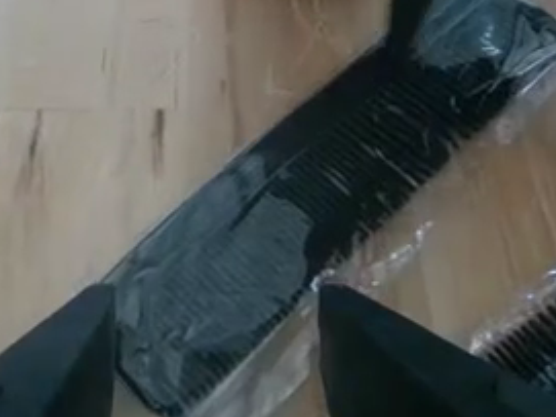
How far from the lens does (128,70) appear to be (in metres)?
0.150

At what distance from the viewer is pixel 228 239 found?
0.422 feet

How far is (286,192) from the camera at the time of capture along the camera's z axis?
13.5 centimetres

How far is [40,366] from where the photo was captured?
71 mm

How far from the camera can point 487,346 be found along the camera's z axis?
124 mm

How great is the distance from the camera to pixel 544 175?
14.4 centimetres

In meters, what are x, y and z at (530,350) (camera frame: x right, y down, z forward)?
(0.043, 0.024, 0.124)

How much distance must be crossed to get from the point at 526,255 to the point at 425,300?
22 millimetres

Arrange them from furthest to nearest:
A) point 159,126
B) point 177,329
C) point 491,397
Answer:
point 159,126 > point 177,329 > point 491,397

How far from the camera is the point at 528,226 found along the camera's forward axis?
0.451ft

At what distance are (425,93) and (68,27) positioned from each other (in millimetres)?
85

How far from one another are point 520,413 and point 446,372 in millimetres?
10

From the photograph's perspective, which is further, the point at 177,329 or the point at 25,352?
the point at 177,329

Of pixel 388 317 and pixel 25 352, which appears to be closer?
pixel 25 352

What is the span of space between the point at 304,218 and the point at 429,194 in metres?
0.026

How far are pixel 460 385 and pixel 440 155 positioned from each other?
0.247 feet

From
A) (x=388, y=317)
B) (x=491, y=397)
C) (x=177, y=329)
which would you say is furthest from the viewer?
(x=177, y=329)

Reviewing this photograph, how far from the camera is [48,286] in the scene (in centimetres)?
12.0

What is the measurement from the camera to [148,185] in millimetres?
134

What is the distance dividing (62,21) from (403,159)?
0.087 metres

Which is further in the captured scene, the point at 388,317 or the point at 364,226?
the point at 364,226

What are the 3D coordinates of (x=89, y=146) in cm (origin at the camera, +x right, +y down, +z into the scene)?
(-4.0, -1.3, 13.8)

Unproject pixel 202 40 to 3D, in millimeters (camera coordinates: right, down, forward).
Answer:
(-18, -40, 157)
